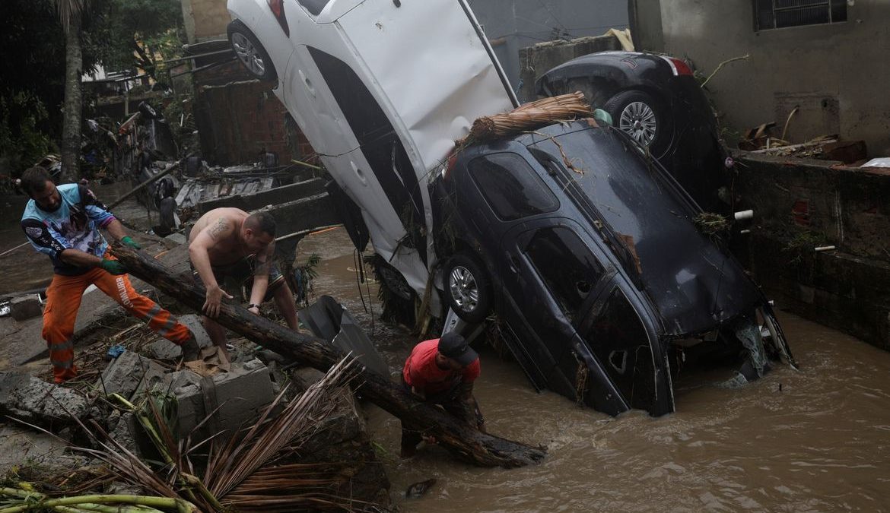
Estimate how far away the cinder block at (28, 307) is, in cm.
828.1
